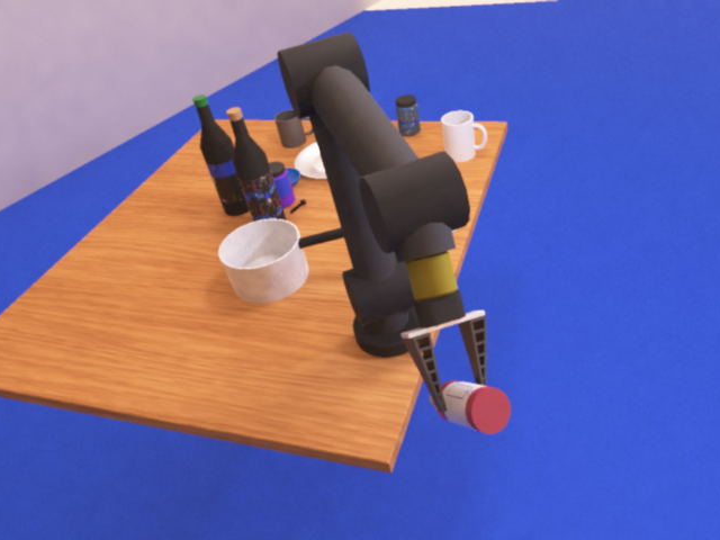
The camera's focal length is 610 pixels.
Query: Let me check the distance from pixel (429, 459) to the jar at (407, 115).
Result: 1.1 m
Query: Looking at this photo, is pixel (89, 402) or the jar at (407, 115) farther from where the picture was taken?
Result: the jar at (407, 115)
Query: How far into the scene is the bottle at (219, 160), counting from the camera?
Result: 1.5 m
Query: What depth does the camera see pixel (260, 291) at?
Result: 1.3 m
